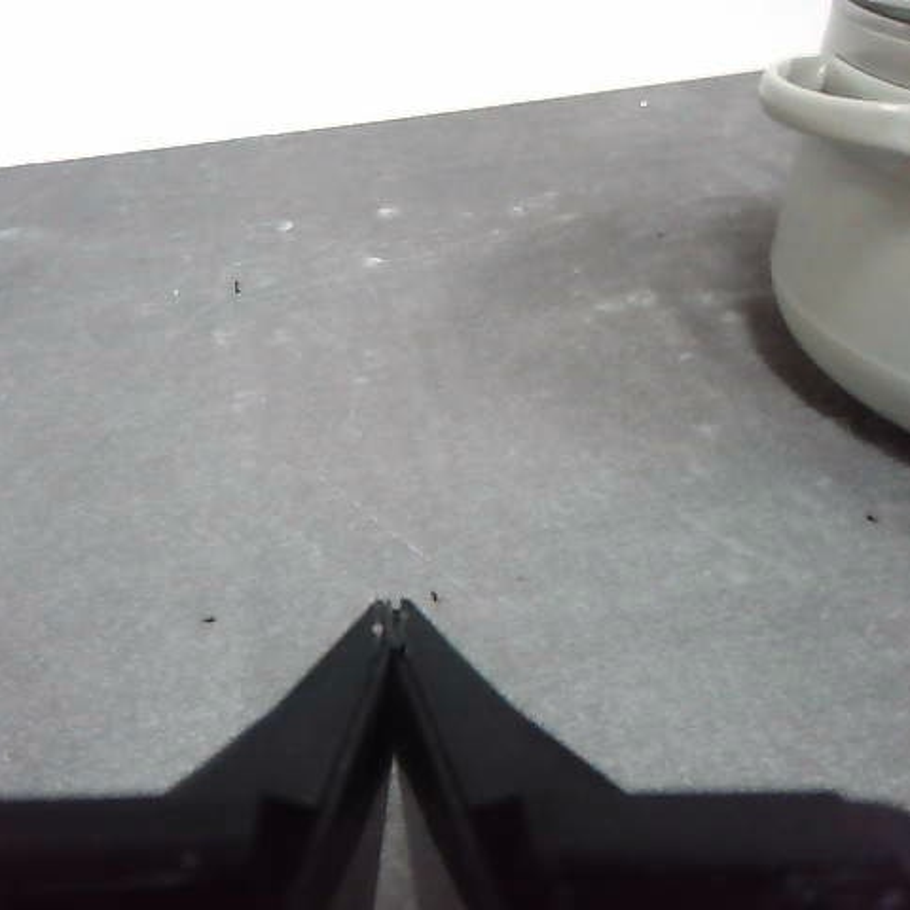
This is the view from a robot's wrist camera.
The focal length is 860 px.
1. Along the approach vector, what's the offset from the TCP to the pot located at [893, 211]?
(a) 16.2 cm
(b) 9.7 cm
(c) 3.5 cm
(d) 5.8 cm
(a) 16.2 cm
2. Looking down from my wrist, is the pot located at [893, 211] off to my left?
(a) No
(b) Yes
(a) No
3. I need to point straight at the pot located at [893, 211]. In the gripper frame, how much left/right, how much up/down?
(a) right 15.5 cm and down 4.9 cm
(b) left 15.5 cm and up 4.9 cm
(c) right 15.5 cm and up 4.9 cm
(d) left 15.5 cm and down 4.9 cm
(c) right 15.5 cm and up 4.9 cm
